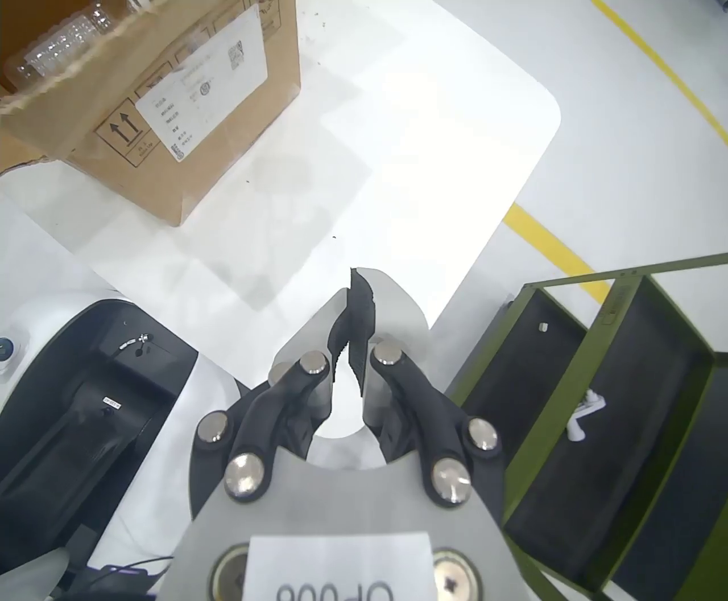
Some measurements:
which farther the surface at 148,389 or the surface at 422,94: surface at 148,389
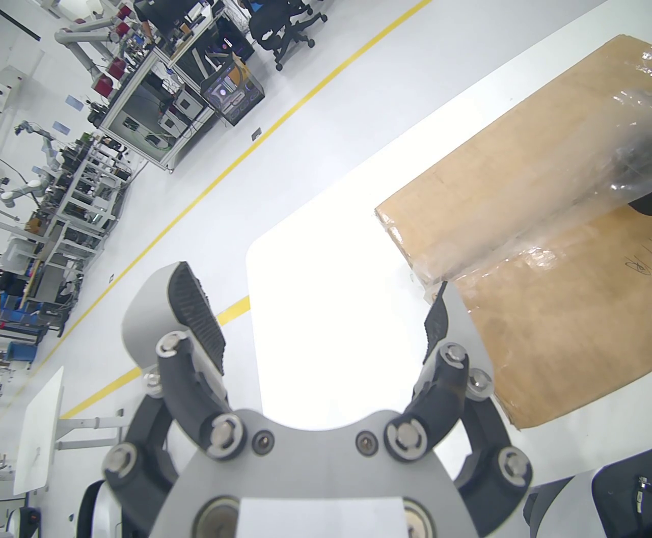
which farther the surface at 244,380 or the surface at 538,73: surface at 244,380
